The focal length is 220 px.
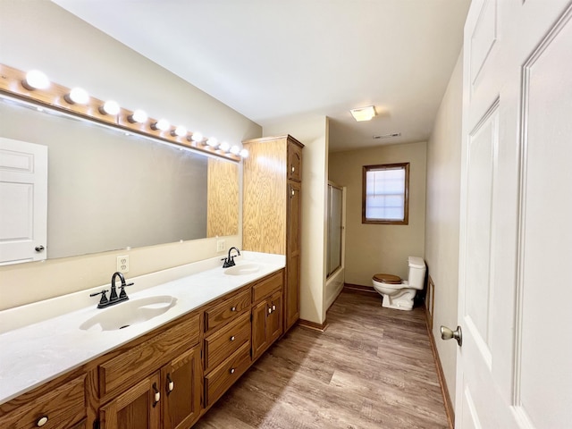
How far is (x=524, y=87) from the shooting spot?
1.36 feet

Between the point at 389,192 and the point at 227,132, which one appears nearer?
the point at 227,132

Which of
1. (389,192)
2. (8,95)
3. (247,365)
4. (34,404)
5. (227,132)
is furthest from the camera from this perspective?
(389,192)

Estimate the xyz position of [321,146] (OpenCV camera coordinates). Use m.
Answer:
(0.40, -0.77, 2.54)

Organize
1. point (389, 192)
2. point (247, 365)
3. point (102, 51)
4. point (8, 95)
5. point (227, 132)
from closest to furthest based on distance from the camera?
1. point (8, 95)
2. point (102, 51)
3. point (247, 365)
4. point (227, 132)
5. point (389, 192)

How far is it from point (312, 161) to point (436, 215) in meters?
1.45

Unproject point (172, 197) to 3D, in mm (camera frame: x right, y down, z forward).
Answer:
(-919, -142, 1825)

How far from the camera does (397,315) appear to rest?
9.80 ft

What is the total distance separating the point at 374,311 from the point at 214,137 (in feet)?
9.77

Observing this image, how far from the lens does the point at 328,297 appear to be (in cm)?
307

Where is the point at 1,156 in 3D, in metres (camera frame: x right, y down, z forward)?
(-1.29, -0.26, 1.02)

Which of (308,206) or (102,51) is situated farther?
(308,206)

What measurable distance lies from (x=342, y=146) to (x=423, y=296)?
259cm

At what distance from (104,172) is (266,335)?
1.77 metres

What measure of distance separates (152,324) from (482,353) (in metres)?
1.28

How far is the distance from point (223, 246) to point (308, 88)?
168 centimetres

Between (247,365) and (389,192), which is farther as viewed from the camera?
(389,192)

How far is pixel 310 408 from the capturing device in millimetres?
1551

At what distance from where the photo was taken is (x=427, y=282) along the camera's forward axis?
9.69 ft

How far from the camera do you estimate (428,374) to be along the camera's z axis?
1880 mm

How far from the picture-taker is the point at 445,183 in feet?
6.34

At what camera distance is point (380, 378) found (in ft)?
6.03

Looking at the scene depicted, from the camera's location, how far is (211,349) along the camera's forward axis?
1.42 meters
